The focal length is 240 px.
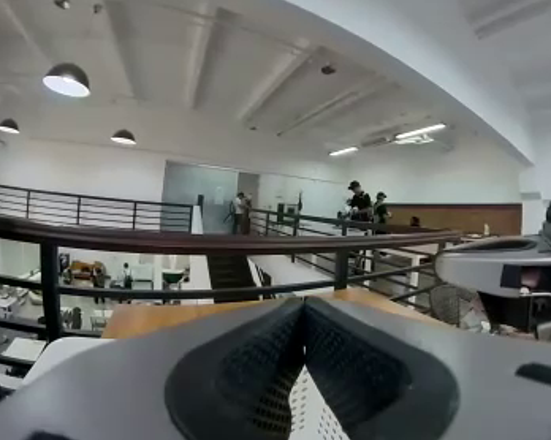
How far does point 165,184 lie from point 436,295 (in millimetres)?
6472

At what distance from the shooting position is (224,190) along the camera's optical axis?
22.276ft

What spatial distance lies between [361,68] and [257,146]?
12.871 feet

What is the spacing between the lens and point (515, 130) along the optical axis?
233.3cm

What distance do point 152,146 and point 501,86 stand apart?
24.050 ft

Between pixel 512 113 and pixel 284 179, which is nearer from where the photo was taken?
pixel 512 113

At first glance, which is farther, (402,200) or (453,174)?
(402,200)

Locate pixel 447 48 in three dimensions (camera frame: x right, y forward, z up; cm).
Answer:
(160.1, 153.9, 158.3)

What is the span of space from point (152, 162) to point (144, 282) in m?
3.28

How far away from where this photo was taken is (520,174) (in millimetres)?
3236

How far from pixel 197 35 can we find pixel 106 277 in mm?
6187

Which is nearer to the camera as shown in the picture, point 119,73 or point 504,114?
point 504,114

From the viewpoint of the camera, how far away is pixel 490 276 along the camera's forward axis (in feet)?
0.46

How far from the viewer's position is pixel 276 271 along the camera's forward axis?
15.803 feet

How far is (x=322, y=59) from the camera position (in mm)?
3197

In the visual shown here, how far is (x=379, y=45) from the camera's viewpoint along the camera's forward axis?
1134 mm

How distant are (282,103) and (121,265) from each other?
5.91 meters

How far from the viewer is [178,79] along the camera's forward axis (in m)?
4.54

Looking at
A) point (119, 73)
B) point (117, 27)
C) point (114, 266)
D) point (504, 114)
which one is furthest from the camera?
point (114, 266)

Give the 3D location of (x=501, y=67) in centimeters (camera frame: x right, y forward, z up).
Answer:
(338.8, 220.2, 221.0)

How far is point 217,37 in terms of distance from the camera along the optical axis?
3169 millimetres

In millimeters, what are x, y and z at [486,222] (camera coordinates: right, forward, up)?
(4304, 3853, -194)

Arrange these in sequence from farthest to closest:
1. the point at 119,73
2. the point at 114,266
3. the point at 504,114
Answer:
the point at 114,266 → the point at 119,73 → the point at 504,114
